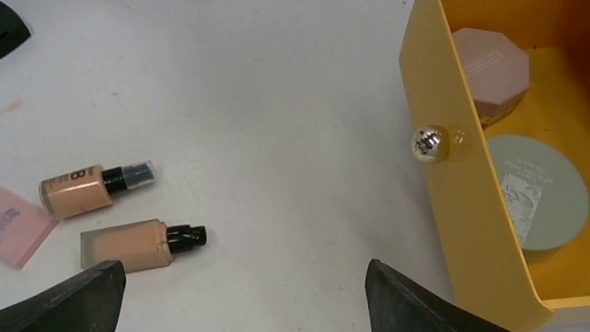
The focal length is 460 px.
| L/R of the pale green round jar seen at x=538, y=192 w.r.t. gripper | Right |
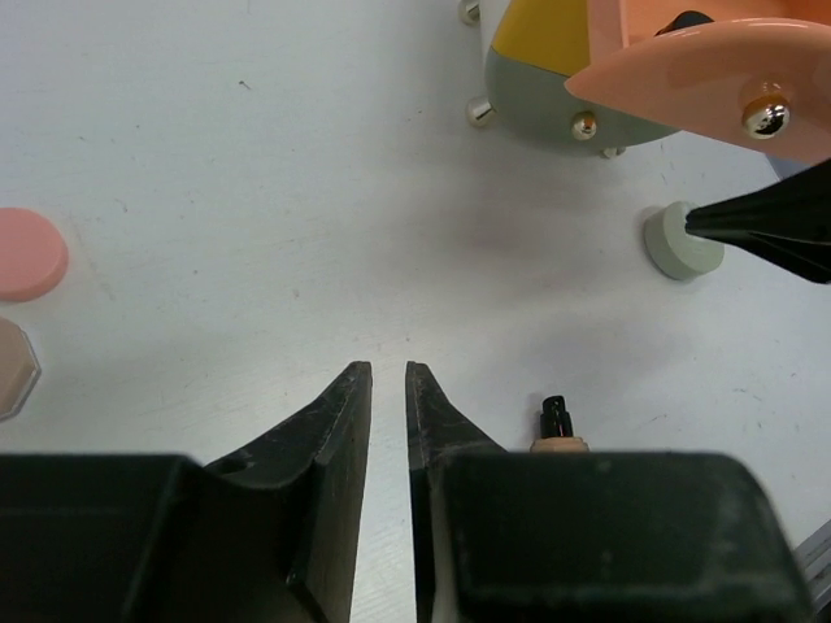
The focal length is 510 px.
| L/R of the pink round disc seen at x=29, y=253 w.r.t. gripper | Left |
